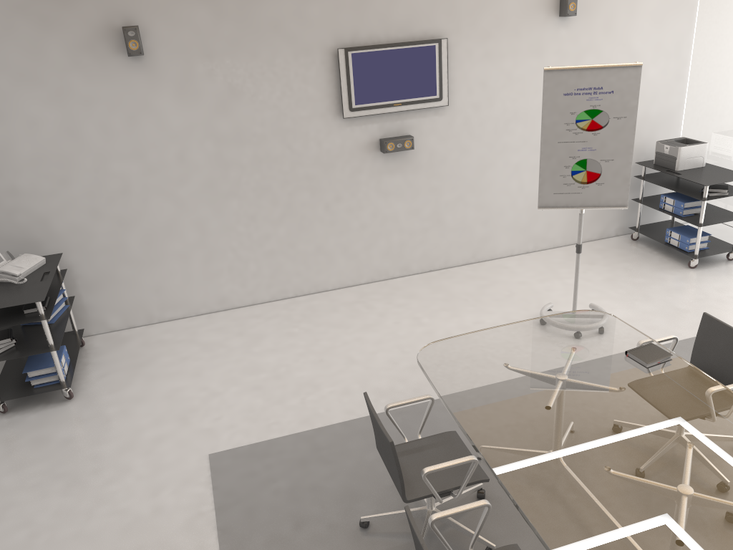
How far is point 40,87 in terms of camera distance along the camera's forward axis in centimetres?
491

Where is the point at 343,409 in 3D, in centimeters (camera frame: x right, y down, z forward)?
(-16, 95, 446)

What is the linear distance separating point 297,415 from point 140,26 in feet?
10.6

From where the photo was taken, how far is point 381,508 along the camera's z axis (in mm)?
3583

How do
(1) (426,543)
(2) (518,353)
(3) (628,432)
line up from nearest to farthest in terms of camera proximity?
(3) (628,432) → (1) (426,543) → (2) (518,353)

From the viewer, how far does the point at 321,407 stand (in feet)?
14.8

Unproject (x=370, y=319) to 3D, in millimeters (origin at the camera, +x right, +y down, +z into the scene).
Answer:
(35, 394, 5681)

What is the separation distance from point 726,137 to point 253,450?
5383mm

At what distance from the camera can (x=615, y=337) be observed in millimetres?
3712

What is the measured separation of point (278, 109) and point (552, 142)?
7.64 feet

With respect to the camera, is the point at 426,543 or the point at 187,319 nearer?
the point at 426,543

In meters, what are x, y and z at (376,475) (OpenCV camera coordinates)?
(0.06, 1.21, 3.82)

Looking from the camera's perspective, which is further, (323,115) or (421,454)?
(323,115)

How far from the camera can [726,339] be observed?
3607 mm

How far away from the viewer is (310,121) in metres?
5.61

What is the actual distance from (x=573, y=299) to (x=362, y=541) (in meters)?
3.26

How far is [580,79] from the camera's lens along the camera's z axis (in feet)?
14.8

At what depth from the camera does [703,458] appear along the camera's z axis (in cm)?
275

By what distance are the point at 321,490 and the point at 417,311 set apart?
2323mm

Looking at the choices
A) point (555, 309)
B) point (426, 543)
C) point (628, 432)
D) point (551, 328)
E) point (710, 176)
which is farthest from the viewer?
point (710, 176)

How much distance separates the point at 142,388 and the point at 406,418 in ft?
6.86

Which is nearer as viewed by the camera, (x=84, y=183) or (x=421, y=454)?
(x=421, y=454)

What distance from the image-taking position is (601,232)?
7000 millimetres
